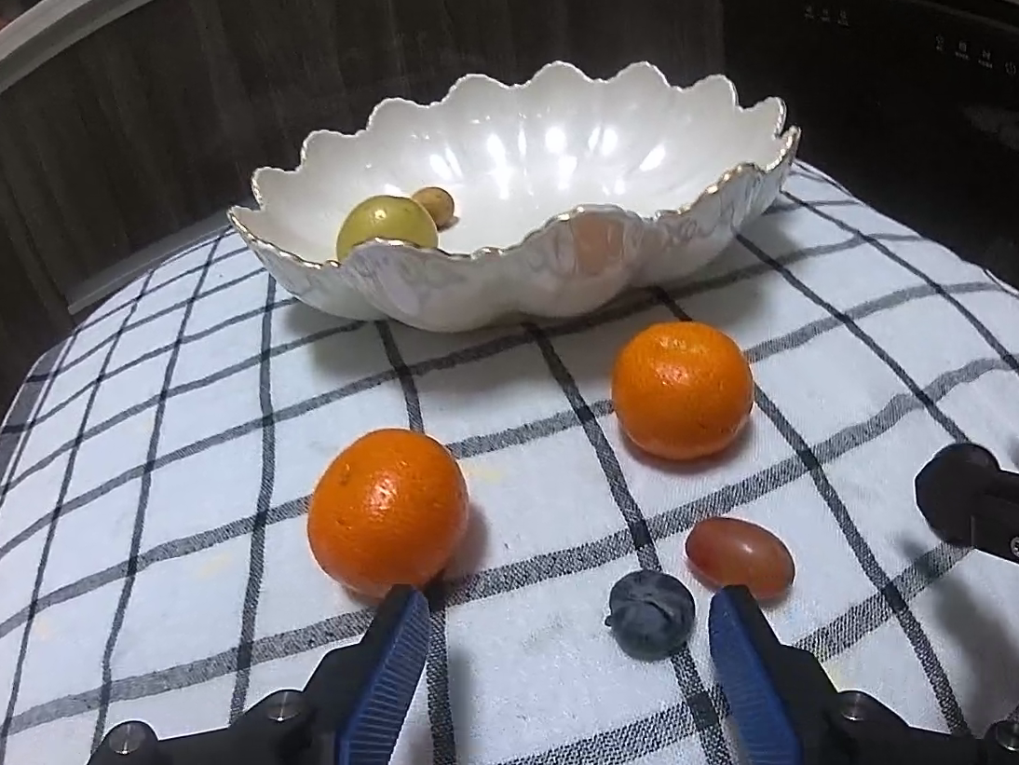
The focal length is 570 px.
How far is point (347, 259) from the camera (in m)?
0.167
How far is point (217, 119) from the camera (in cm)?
50.8
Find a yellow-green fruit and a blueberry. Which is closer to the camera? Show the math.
Yellow-green fruit: pixel (386, 216), depth ≈ 22.8 cm
Blueberry: pixel (649, 620), depth ≈ 12.8 cm
Compare the depths: 12.8 < 22.8
Closer: blueberry
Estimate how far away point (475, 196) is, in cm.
34.0
